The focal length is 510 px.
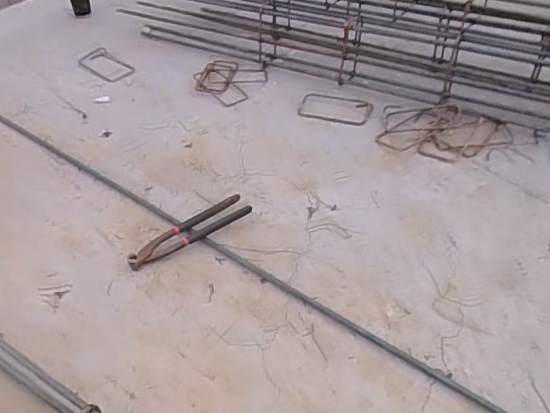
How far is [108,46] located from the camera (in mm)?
1530

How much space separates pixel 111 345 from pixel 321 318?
1.014ft

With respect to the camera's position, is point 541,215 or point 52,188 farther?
point 52,188

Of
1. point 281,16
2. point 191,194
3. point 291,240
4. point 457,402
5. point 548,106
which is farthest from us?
point 281,16

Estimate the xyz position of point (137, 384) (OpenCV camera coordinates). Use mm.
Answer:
(-185, 239, 680)

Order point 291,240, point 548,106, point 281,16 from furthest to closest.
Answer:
point 281,16 → point 548,106 → point 291,240

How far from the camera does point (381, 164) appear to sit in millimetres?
1038

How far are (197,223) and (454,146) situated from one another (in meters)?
0.546

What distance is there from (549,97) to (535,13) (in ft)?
0.582

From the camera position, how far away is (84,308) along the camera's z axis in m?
0.777

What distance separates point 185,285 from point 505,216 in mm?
563

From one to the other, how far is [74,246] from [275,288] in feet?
1.211

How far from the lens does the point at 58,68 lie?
59.32 inches

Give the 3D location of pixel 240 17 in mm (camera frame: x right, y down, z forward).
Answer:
(-104, -563, 1522)

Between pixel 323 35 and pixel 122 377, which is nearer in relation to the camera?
pixel 122 377

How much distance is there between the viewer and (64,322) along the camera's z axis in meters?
0.765

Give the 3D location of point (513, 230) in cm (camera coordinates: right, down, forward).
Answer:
(40.0, 4.1, 88.5)

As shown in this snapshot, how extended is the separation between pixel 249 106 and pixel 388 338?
70.1 cm

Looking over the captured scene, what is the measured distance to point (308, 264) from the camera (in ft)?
2.746

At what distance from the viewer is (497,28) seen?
3.582ft

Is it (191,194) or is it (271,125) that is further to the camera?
(271,125)

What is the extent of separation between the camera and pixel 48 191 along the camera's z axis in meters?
1.001

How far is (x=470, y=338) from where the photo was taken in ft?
2.384
